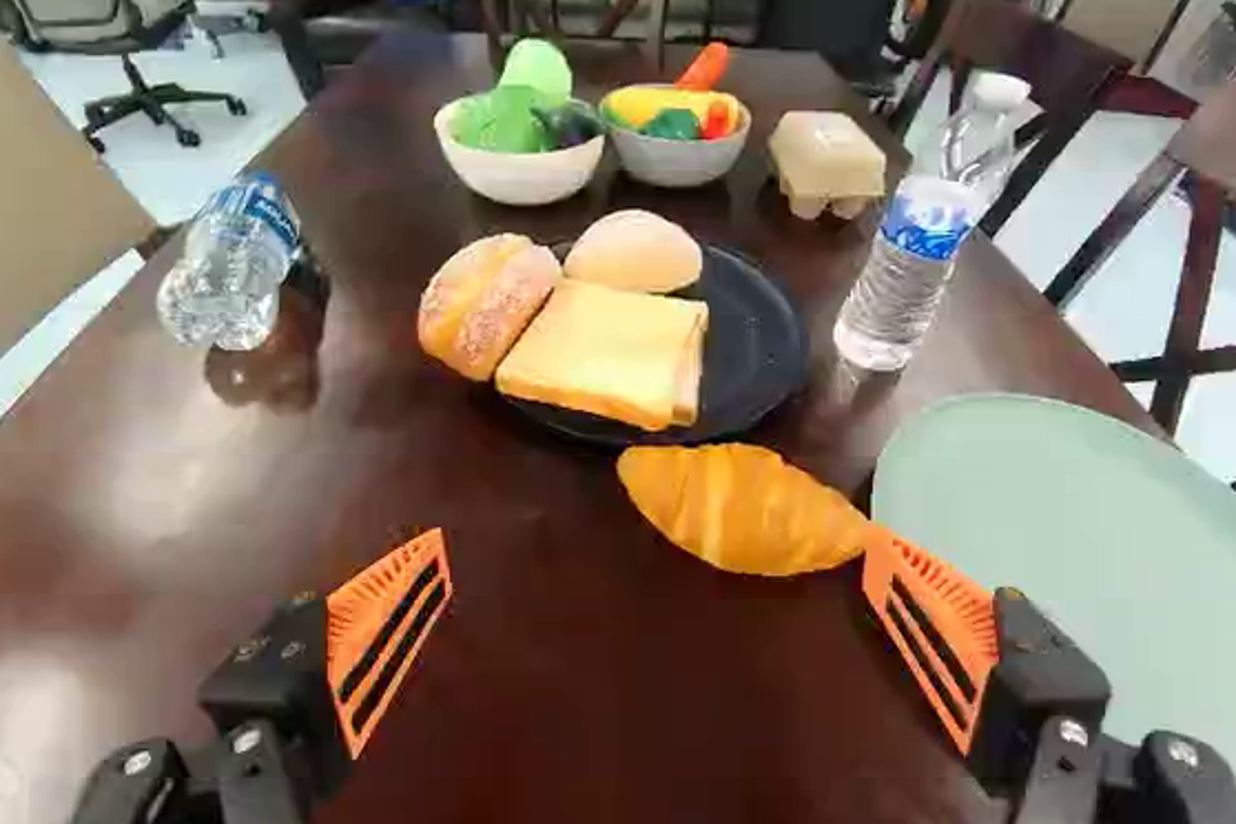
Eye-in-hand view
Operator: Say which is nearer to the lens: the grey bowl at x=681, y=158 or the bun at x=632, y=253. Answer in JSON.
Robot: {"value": "bun"}
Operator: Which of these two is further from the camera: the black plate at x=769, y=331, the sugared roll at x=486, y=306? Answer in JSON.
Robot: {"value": "black plate"}
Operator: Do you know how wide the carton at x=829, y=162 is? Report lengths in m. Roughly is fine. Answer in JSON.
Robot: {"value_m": 0.11}
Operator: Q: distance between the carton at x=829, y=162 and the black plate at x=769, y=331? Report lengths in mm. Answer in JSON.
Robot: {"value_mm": 224}
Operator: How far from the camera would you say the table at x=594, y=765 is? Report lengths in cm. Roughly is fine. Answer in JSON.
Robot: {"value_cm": 22}
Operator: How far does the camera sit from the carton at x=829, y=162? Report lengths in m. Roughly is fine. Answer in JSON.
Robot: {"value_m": 0.52}
